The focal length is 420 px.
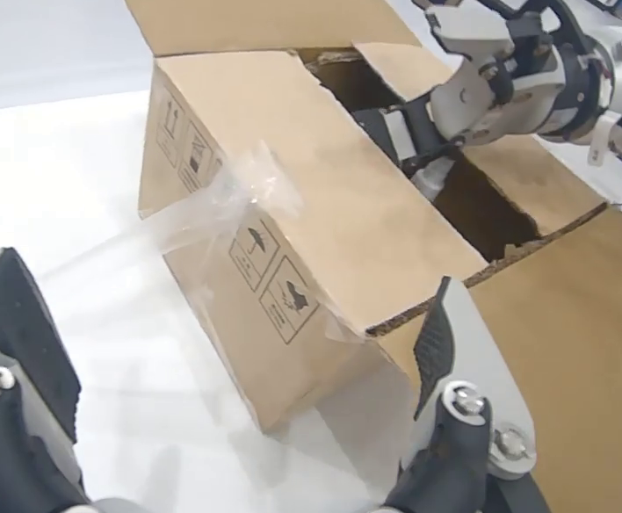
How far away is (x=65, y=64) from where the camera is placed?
56.80 inches

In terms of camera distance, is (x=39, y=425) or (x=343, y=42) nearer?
(x=39, y=425)

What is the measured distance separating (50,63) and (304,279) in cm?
170.3

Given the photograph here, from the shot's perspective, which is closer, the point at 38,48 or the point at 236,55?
the point at 236,55

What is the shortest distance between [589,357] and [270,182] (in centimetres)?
20.1

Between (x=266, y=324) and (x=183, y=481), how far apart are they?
0.128 m

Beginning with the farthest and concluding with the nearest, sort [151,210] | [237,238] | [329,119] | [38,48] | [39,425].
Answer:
[38,48] > [151,210] > [329,119] > [237,238] > [39,425]

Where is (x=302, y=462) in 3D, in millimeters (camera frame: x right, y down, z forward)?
(-6, 158, 321)

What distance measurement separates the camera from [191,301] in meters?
0.348

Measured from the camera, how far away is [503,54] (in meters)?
0.237

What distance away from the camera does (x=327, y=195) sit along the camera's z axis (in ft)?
0.851

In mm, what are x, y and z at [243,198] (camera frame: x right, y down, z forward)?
(-38, -34, 242)

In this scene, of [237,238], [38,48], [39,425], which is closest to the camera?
[39,425]

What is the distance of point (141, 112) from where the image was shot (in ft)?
1.576

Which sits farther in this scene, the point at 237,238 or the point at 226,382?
the point at 226,382

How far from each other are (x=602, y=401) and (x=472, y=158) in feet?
0.591

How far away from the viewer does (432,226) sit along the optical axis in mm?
278

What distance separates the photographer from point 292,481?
1.015ft

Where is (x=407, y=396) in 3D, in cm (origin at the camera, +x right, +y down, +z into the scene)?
(8.6, 12.7, 39.7)

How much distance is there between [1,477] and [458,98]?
0.301 metres

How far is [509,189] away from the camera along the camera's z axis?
332 millimetres

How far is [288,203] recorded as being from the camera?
0.241 metres

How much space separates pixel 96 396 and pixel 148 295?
0.096 meters
